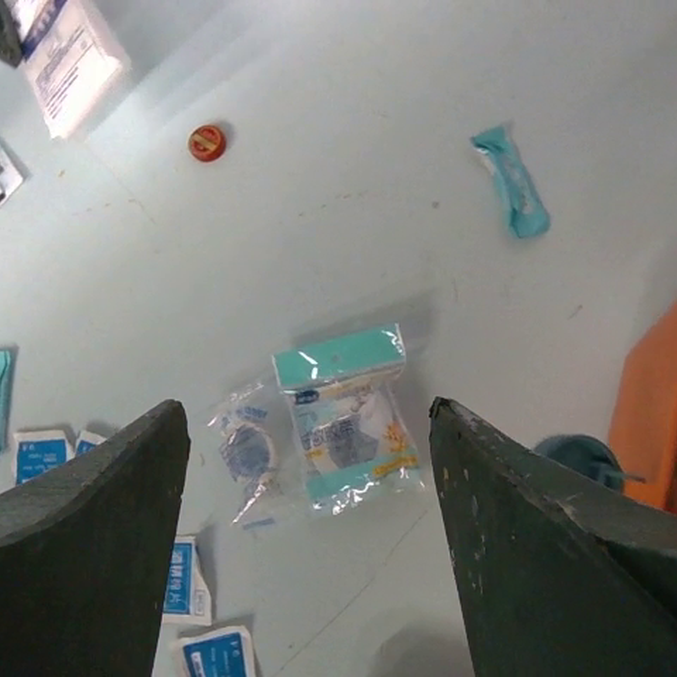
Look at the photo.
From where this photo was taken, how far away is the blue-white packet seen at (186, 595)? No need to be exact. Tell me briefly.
I'd estimate 35 cm.
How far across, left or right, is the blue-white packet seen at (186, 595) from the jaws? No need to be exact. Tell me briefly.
7 cm left, approximately.
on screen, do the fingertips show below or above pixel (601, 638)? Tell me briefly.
The fingertips appear above pixel (601, 638) in the picture.
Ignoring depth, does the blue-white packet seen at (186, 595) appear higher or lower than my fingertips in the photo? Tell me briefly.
In the photo, the blue-white packet seen at (186, 595) appears lower than the fingertips.
